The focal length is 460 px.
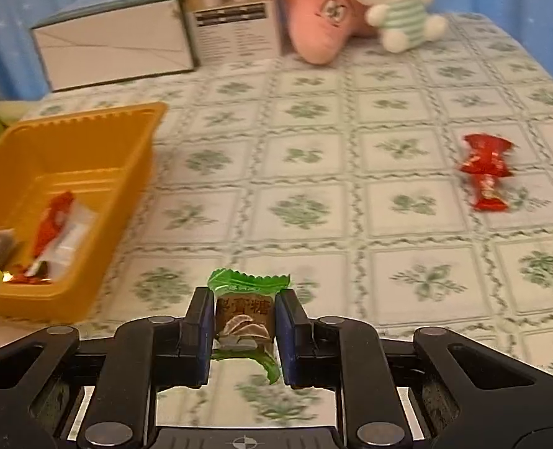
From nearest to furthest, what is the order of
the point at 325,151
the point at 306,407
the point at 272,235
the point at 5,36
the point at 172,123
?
the point at 306,407
the point at 272,235
the point at 325,151
the point at 172,123
the point at 5,36

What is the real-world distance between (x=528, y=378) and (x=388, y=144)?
0.412 m

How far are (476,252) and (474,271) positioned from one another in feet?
0.068

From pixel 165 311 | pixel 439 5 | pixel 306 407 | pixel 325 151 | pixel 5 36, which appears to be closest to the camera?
pixel 306 407

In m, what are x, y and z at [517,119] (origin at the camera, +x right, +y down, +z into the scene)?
(0.273, -0.112, 0.463)

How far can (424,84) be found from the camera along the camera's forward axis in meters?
0.549

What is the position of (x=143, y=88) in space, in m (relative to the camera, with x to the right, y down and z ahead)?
(-0.200, -0.205, 0.664)

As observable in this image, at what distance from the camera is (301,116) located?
52.1 centimetres

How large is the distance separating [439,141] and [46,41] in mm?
628

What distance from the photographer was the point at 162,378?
0.297 feet

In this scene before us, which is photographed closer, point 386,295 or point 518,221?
point 386,295

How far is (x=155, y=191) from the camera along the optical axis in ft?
1.515

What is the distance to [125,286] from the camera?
36.5 cm

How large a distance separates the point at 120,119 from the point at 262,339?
1.351 ft

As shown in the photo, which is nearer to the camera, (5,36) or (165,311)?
(165,311)

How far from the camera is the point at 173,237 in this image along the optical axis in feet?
1.324

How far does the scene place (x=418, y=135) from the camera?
466mm

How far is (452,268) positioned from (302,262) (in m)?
0.115

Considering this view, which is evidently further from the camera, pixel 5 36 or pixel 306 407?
pixel 5 36

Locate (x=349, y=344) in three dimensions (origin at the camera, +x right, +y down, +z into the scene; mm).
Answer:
(14, 23, 88)

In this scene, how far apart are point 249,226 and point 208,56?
15.88 inches

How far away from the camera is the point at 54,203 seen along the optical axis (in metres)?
0.405

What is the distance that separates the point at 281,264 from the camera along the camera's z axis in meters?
0.361
